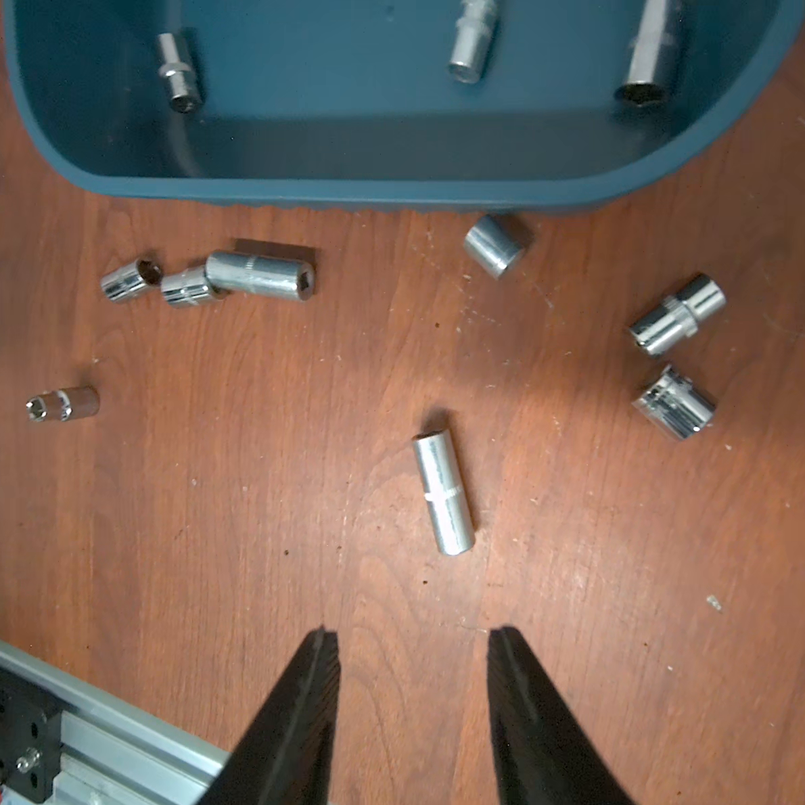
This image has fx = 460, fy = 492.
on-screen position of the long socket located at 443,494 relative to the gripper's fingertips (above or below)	above
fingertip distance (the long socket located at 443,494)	9.4 cm
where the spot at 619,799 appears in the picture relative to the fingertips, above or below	below
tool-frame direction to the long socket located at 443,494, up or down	down
